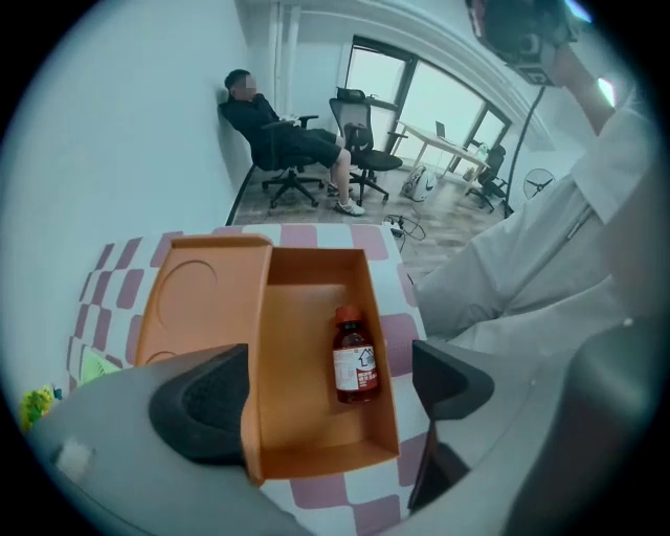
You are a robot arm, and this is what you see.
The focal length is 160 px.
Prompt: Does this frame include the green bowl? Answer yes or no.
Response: no

Prompt: distance from camera to the small bottle located at column 356, row 360 (metres)?
Response: 0.17

Prompt: Point to the orange box, then give the depth in metres.
Response: column 293, row 344, 0.21 m

